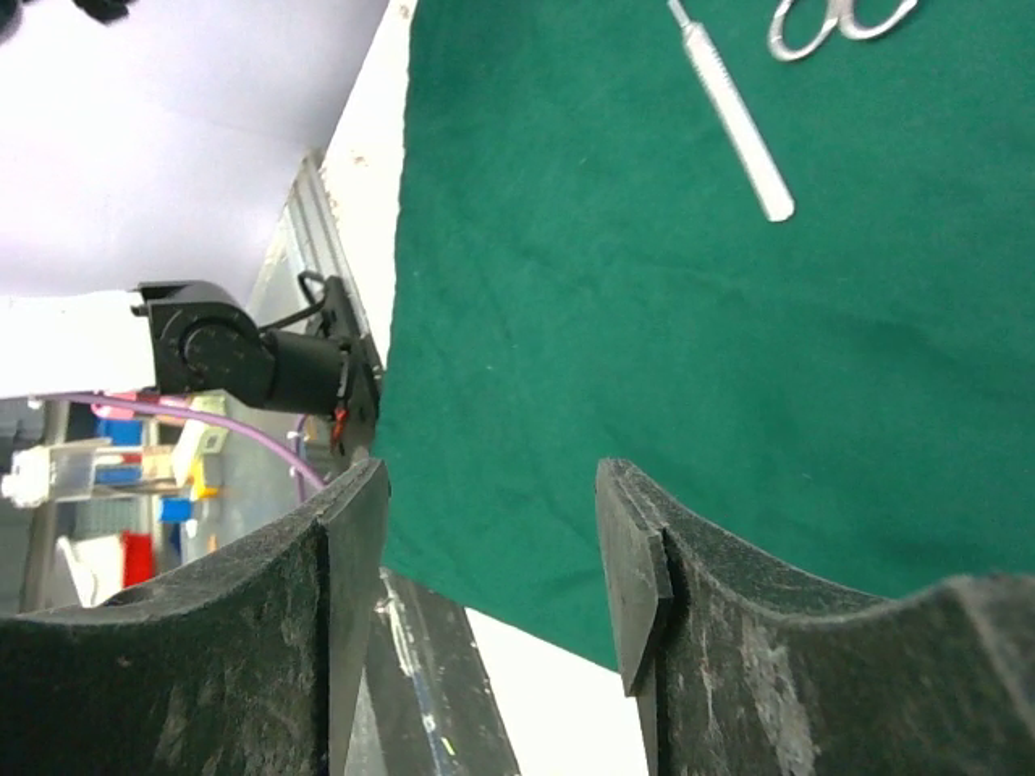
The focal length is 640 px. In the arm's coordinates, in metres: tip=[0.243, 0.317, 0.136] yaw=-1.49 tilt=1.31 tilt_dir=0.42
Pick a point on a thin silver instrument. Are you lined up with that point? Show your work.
Thin silver instrument: pixel (770, 189)
Where the gripper would land if it went straight down: (757, 497)
Gap right in the picture ≈ 0.022 m
Gap up in the picture ≈ 0.108 m
Picture right, in the arm's axes = (cos(yaw), sin(yaw)) = (cos(-1.49), sin(-1.49)) = (0.081, -0.997)
Picture up, in the arm's axes = (-sin(yaw), cos(yaw)) = (0.997, 0.081)
Move = gap right · picture right + gap up · picture up = 0.022 · (0.081, -0.997) + 0.108 · (0.997, 0.081) = (0.109, -0.013) m
New position = tip + move = (0.243, 0.317) + (0.109, -0.013) = (0.352, 0.304) m
Length of the move = √(0.109² + (-0.013)²) = 0.110 m
Lined up (within 0.02 m)? 0.110 ≥ 0.02, so no
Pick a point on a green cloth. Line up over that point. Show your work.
Green cloth: pixel (817, 375)
Where the gripper would land if it went straight down: (757, 497)
Gap right in the picture ≈ 0.028 m
Gap up in the picture ≈ 0.037 m
Picture right, in the arm's axes = (cos(yaw), sin(yaw)) = (cos(-1.49), sin(-1.49)) = (0.081, -0.997)
Picture up, in the arm's axes = (-sin(yaw), cos(yaw)) = (0.997, 0.081)
Move = gap right · picture right + gap up · picture up = 0.028 · (0.081, -0.997) + 0.037 · (0.997, 0.081) = (0.039, -0.025) m
New position = tip + move = (0.243, 0.317) + (0.039, -0.025) = (0.282, 0.292) m
Length of the move = √(0.039² + (-0.025)²) = 0.046 m
Already lined up (within 0.02 m)? 0.046 ≥ 0.02, so no
